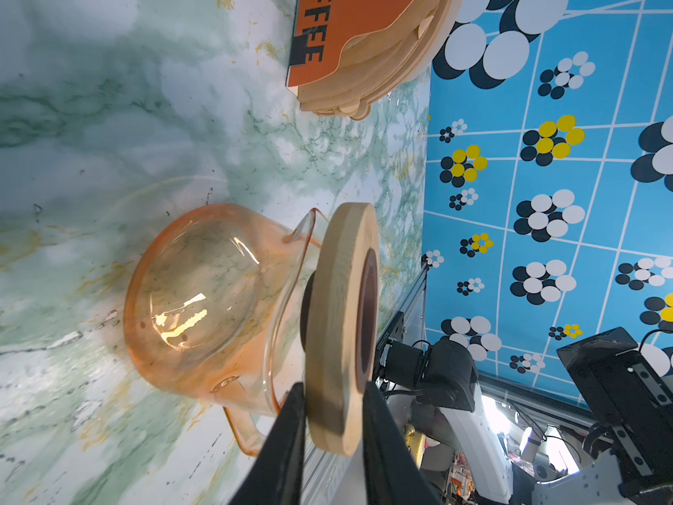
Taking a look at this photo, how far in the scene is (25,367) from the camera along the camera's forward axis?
0.372 ft

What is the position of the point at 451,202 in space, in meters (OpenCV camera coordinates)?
(0.275, -0.113, 0.673)

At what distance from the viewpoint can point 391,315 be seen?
1.798 feet

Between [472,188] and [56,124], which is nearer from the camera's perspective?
[56,124]

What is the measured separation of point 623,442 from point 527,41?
59.6cm

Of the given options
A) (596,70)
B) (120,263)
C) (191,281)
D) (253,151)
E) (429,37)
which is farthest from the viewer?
(596,70)

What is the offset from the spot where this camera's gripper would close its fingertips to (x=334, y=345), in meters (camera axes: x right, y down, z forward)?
(0.001, -0.019, -0.011)

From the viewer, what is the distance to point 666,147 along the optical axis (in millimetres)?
476

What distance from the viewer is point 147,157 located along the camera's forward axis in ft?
0.449

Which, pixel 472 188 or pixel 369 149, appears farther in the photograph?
pixel 472 188

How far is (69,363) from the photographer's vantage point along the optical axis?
0.125 m

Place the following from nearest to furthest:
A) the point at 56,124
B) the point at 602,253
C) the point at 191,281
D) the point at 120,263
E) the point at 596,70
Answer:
the point at 56,124, the point at 120,263, the point at 191,281, the point at 596,70, the point at 602,253

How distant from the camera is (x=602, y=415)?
0.976 feet

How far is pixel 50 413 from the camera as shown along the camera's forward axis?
12.3cm

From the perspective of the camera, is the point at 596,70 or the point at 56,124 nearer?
the point at 56,124

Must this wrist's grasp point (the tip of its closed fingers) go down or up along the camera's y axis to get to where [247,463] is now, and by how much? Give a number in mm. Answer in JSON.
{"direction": "down", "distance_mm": 116}

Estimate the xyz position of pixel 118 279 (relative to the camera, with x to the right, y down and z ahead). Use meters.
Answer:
(-0.105, 0.012, 0.136)

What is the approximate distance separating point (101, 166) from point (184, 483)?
18.7 centimetres

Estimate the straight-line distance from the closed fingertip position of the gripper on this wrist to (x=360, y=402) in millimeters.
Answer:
13

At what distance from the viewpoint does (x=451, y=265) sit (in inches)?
28.54

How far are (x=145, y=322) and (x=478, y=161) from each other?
0.664 meters

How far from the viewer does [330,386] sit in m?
0.086

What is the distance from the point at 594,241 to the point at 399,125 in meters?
0.463

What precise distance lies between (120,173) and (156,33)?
2.59 inches

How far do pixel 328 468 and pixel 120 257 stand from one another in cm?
36.6

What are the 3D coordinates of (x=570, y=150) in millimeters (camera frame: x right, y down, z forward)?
(451, -183, 538)

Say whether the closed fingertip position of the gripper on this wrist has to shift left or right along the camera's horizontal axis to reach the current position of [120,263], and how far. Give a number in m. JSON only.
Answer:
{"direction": "left", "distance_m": 0.102}
